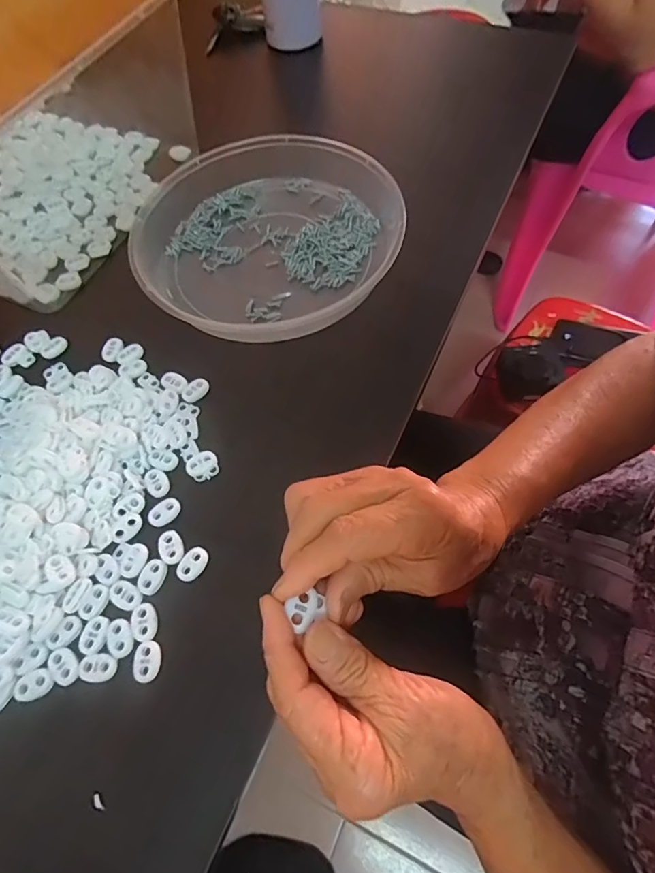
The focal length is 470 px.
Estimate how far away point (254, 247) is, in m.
0.405
